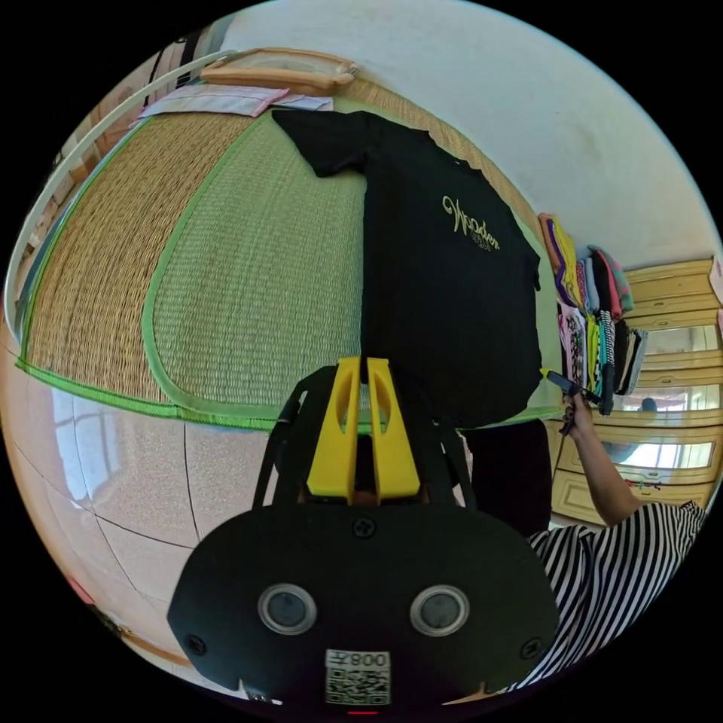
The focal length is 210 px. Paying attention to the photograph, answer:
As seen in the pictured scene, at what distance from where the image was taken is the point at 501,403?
44.0 centimetres

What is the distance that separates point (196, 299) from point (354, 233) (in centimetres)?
23.3

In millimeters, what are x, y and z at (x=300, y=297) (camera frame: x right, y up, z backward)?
(-77, 86, -240)

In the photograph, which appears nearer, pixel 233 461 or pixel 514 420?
pixel 514 420

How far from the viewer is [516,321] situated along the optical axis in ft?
1.594

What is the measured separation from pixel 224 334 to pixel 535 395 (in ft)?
2.558

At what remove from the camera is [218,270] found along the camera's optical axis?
195mm

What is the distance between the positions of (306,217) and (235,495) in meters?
0.993

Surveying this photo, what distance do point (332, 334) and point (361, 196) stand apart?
0.257 m

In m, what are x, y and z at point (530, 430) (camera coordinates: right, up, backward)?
(0.514, -0.189, -0.522)

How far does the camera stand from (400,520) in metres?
0.049

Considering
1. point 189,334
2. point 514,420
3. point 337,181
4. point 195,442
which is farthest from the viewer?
point 195,442

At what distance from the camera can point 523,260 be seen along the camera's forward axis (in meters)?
0.532

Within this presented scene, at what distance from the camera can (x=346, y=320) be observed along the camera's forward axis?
26.5cm

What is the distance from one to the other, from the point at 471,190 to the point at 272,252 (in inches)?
23.61

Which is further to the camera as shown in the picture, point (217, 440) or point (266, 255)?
point (217, 440)

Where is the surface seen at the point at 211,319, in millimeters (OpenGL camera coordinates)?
(-168, 54, -193)

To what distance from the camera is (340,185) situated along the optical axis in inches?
10.59

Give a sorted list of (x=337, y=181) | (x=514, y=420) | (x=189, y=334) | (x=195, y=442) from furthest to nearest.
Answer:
(x=195, y=442), (x=514, y=420), (x=337, y=181), (x=189, y=334)

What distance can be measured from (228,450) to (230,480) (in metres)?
0.137

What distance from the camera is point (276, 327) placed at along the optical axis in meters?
0.226

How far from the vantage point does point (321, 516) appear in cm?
5.0

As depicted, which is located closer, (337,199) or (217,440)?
(337,199)
